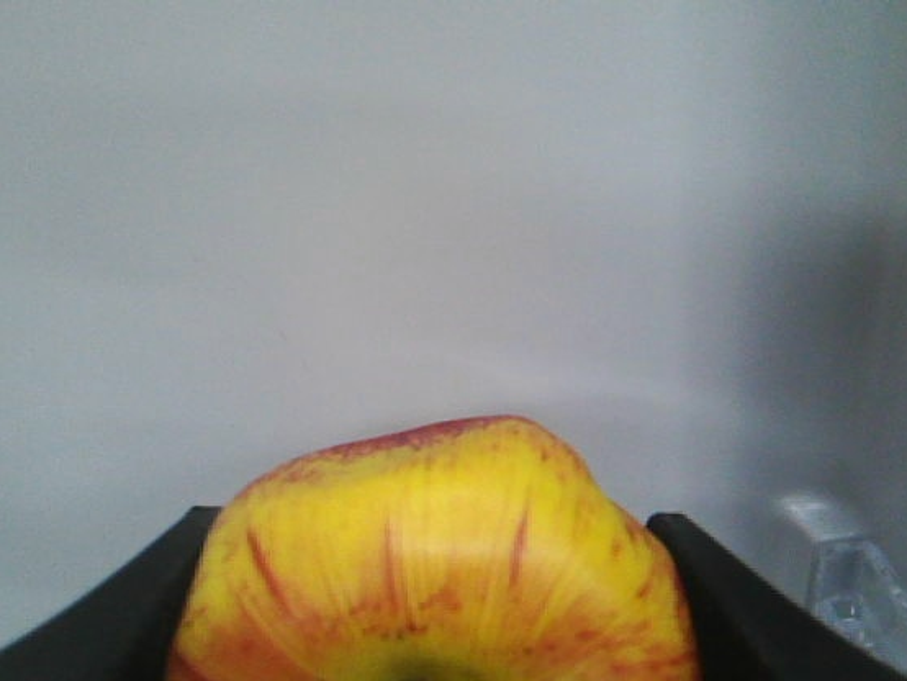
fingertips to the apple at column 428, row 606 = 0.035 m
